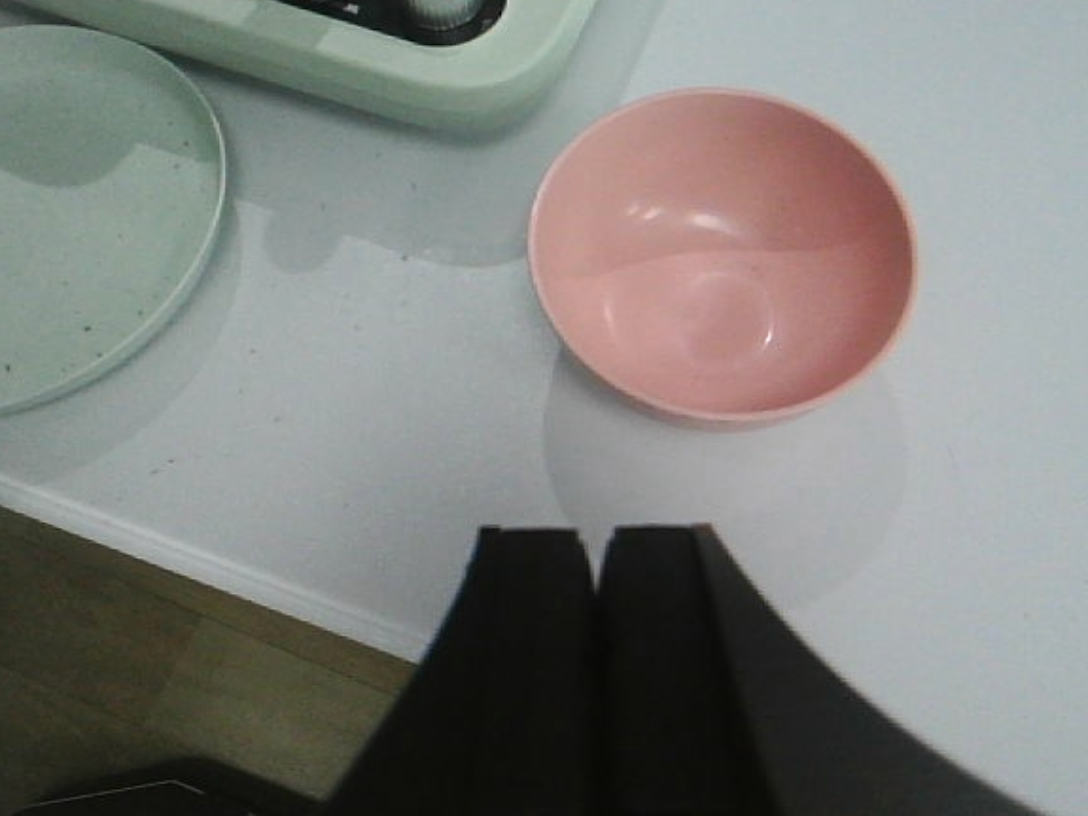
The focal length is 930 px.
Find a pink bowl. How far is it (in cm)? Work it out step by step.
Location: (725, 252)
Edge pixels: (600, 376), (841, 135)
Span in the image = √((841 − 600)² + (376 − 135)²) = 341 px
Actual span ≈ 12.3 cm
Depth = focal length × actual span ÷ span in the image = 930 × 12.3 ÷ 341 = 33.5 cm
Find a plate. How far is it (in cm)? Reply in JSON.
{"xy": [103, 158], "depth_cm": 39.9}
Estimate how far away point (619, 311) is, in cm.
35.7
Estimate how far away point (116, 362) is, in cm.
35.2
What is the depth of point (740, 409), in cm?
34.4
